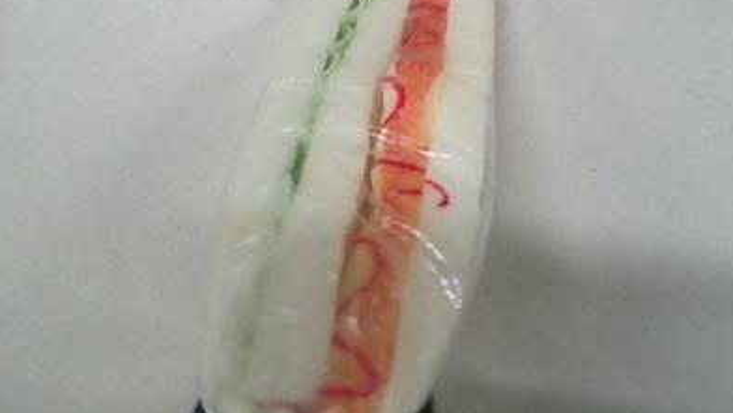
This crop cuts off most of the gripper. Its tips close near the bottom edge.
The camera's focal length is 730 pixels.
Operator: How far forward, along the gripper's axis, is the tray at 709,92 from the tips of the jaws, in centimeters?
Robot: 5.4cm or so.
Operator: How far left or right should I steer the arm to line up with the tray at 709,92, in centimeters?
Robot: Around 10.7cm right.
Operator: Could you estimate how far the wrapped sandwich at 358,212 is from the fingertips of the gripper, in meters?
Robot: I estimate 0.059m.
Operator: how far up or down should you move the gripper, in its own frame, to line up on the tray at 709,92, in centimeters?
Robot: Move 6.8cm up.
